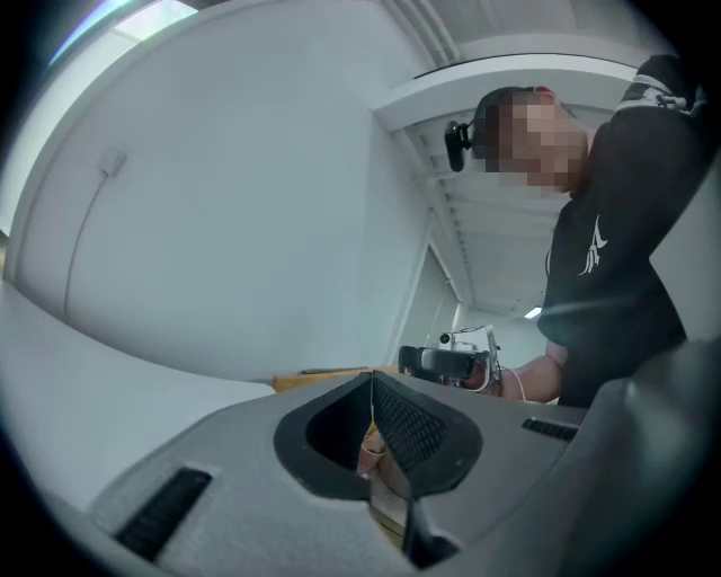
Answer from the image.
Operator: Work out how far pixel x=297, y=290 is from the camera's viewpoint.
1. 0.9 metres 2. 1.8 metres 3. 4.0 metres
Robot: 1. 0.9 metres
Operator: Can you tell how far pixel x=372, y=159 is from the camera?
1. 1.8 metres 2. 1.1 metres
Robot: 2. 1.1 metres
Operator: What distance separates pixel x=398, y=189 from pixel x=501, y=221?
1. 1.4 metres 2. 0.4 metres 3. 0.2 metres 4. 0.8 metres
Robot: 1. 1.4 metres
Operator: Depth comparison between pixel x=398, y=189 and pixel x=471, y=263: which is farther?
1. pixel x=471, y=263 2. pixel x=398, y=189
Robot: 1. pixel x=471, y=263
